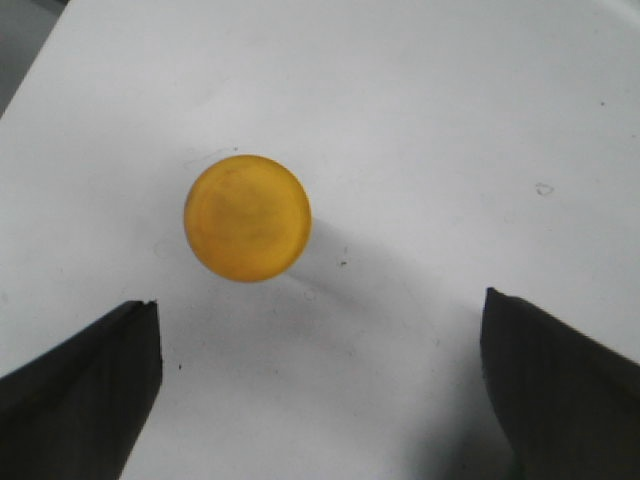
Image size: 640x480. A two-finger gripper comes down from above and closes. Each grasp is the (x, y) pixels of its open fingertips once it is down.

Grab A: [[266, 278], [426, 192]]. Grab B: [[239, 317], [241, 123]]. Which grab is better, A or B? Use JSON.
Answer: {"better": "B", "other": "finger_hits_object"}

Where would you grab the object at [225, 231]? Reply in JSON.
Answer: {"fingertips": [[170, 174], [320, 264]]}

